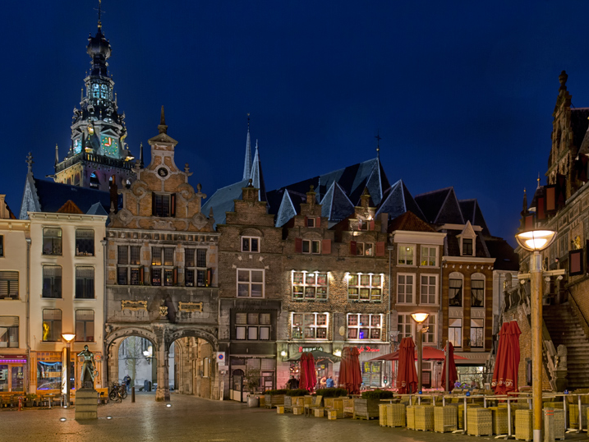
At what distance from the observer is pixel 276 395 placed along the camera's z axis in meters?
30.6

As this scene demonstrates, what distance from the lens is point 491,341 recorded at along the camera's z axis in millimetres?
47872

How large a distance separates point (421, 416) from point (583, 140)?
1838 centimetres

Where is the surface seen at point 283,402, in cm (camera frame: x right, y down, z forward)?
(-39, 657, 2957)

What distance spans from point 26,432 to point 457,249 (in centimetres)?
3201

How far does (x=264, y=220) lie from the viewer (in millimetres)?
45145

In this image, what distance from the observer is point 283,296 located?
45.1 meters

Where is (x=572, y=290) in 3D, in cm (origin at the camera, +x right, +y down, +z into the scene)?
(1123, 280, 3282)

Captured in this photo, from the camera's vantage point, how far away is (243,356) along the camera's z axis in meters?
44.0

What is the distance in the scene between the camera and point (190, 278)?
44.1 m

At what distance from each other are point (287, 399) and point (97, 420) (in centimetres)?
668

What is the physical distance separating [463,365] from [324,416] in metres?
23.7

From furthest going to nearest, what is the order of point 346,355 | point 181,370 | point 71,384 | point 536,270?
point 181,370 > point 71,384 > point 346,355 > point 536,270

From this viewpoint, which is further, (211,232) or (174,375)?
(174,375)

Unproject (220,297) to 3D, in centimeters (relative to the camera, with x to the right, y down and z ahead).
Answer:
(-400, 415, 4413)

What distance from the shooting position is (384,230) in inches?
1893

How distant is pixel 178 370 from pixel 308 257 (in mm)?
17231

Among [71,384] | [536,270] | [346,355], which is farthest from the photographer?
[71,384]

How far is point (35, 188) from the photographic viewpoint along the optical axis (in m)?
56.9

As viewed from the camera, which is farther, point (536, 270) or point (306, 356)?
point (306, 356)

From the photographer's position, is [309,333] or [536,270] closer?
[536,270]

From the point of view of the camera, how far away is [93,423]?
2404 centimetres

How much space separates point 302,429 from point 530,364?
14448mm
